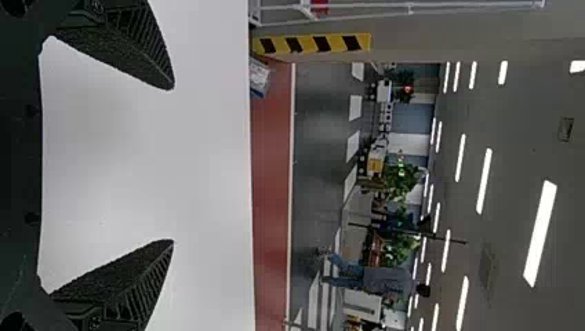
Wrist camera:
Q1. Estimate depth: pixel (507, 298).
A1. Close to 4.17 m.

Q2. I want to know how far pixel (236, 197) is from the camera.
A2. About 0.42 m.

Q3. What depth would a depth sensor at the camera report for pixel (547, 36)?
A3. Roughly 1.50 m.

